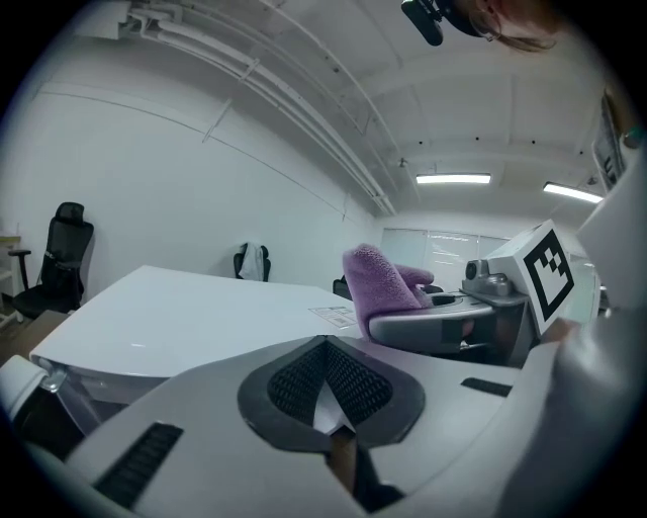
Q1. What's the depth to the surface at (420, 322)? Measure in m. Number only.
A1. 0.10

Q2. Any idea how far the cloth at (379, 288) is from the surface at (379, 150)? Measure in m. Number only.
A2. 3.45

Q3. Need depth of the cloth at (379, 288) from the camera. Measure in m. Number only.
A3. 0.12

